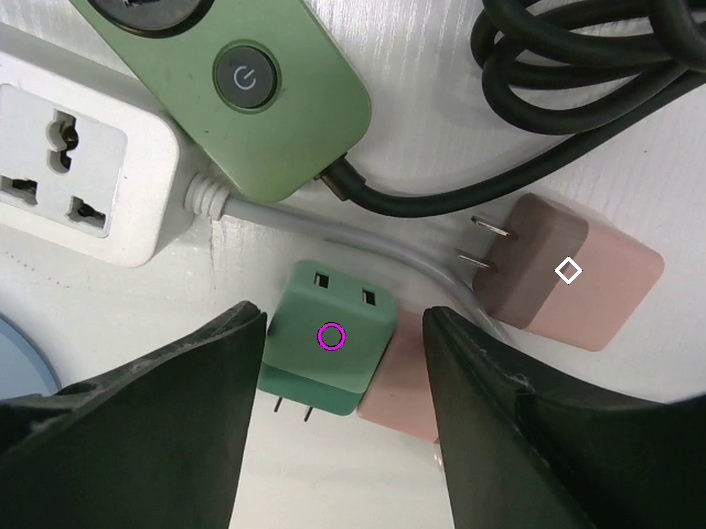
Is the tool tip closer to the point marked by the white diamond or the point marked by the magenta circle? the point marked by the magenta circle
